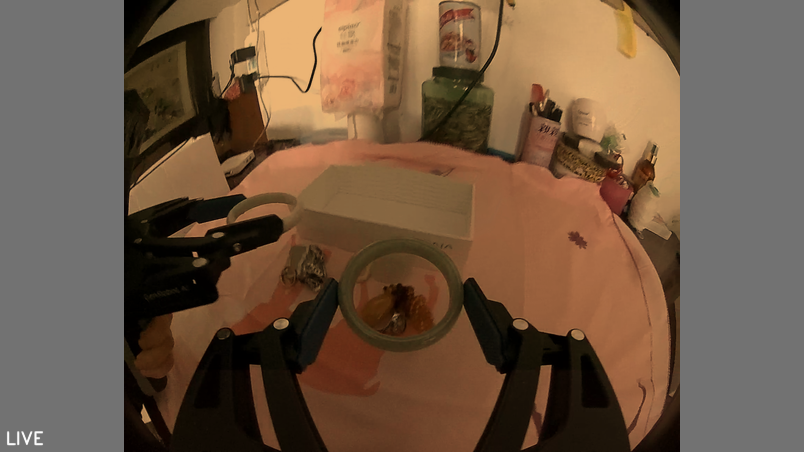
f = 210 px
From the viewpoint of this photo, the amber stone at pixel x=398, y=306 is 15.5 centimetres away.
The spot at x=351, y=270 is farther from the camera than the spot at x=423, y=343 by 2.3 centimetres.
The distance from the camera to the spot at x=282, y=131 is 53.8 centimetres.
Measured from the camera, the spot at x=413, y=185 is 25.0 centimetres away.
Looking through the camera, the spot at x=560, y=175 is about 27.7 centimetres away.
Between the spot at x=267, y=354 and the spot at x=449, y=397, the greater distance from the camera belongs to the spot at x=449, y=397.
